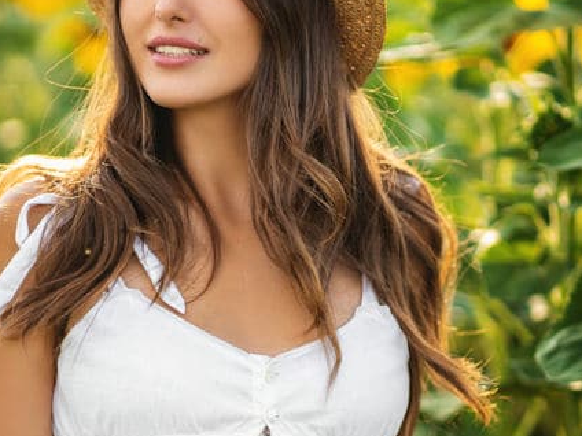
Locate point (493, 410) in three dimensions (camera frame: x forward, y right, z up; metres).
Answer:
(2.66, 0.34, -0.32)

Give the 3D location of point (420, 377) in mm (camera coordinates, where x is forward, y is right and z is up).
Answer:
(2387, 193, -238)

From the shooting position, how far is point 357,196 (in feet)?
8.03

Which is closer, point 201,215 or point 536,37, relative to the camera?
point 201,215

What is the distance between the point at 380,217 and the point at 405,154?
0.37m

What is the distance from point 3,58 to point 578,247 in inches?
131

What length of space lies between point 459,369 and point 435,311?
11 cm

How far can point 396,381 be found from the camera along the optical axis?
224 cm

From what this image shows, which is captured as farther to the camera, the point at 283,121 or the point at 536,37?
the point at 536,37

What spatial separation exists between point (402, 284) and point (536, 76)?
30.8 inches

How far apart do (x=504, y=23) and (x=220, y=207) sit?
659 mm

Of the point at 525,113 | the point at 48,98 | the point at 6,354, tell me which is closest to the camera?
the point at 6,354

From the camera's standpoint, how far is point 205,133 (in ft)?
7.74

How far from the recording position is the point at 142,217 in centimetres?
223

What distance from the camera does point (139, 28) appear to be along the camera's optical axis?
2259 millimetres

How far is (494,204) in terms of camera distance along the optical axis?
3223 mm

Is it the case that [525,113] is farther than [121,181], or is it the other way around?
[525,113]

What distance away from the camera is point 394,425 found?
2.27 m

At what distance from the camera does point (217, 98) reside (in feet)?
7.57

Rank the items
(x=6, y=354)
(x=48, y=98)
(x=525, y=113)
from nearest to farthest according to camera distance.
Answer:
1. (x=6, y=354)
2. (x=525, y=113)
3. (x=48, y=98)

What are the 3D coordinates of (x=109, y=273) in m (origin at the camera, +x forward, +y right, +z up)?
(2.11, -0.24, -0.07)

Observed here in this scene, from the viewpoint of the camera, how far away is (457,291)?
293 centimetres

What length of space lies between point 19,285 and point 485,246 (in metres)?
1.11
